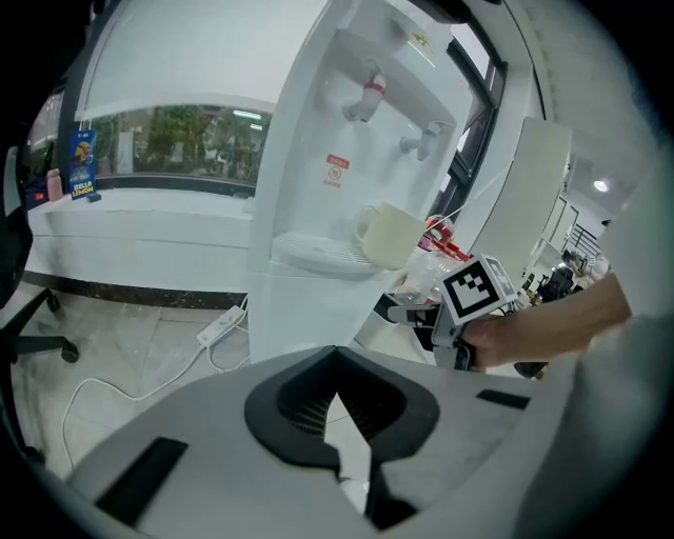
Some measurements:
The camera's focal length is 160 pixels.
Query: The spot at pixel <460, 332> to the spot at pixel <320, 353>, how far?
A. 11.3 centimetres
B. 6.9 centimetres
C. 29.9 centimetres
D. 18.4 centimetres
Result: D
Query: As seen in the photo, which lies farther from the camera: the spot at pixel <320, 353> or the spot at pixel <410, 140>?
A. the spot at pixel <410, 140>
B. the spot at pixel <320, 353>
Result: A
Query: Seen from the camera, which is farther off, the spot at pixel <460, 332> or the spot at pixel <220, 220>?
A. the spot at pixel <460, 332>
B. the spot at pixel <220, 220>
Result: B
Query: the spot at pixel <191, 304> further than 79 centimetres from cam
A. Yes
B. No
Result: B
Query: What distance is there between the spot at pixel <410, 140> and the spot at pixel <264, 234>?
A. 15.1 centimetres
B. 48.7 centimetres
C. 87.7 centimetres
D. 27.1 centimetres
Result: D
